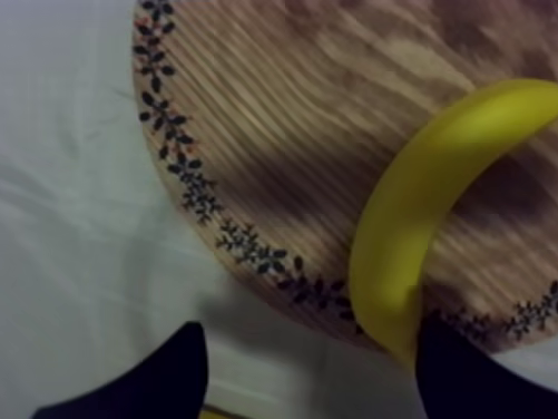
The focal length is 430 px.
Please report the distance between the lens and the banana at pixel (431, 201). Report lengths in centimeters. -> around 20 cm
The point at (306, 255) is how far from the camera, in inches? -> around 10 in
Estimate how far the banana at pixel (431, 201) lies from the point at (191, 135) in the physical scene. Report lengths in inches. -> around 6 in
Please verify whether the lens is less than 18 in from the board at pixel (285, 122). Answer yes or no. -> yes
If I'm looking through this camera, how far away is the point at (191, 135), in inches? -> around 10 in
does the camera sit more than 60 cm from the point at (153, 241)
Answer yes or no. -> no
